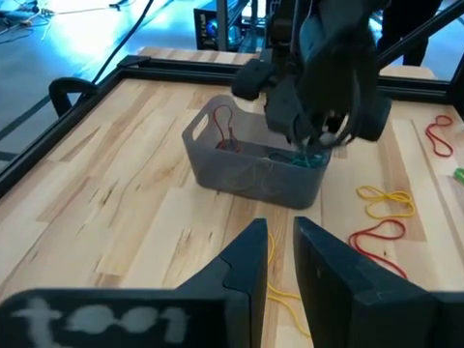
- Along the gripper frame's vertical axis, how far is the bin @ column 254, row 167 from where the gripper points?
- down: 6.8 cm
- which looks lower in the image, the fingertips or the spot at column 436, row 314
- the spot at column 436, row 314
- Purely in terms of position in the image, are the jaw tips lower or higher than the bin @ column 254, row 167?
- lower
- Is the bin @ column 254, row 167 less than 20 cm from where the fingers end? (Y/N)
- N
